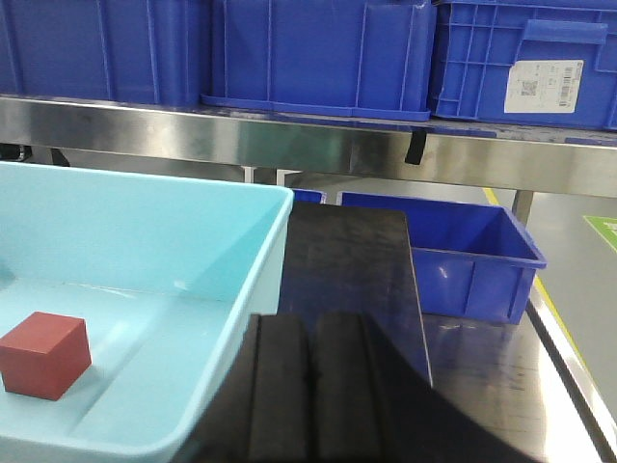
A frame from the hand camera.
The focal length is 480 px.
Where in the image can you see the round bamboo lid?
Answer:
I can't spot any round bamboo lid.
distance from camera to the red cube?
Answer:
26.1 cm.
